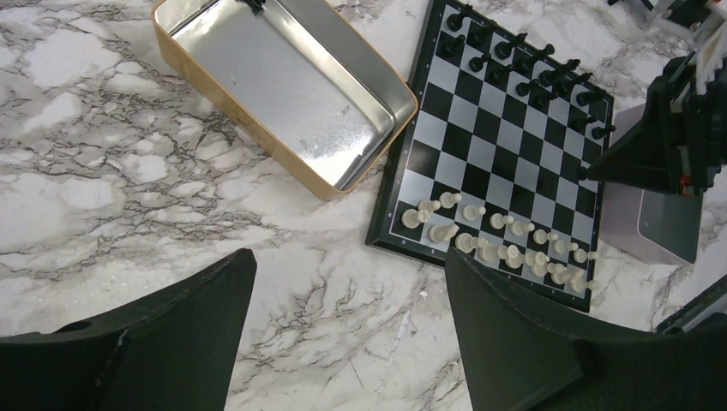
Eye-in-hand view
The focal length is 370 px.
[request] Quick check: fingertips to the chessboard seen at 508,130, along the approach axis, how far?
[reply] approximately 24.5 cm
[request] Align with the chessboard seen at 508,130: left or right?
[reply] right
